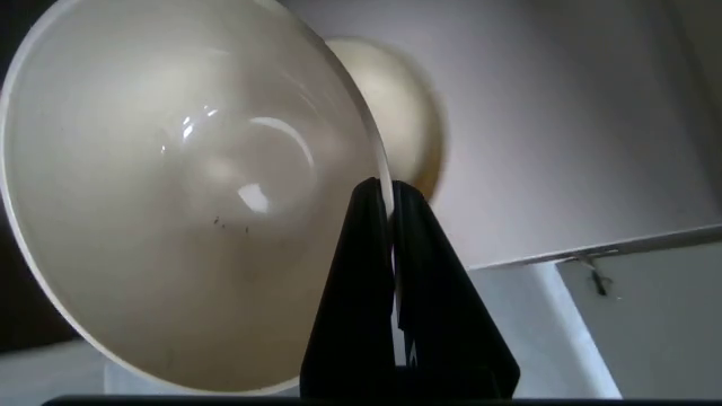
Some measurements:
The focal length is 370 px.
point (197,62) distance to camera:
6.2 in
measured distance point (533,54) to point (705,86):
3.3 in
point-to-point distance point (197,62)–point (628,279):
12.9 in
point (491,85) range from camera:
8.6 in
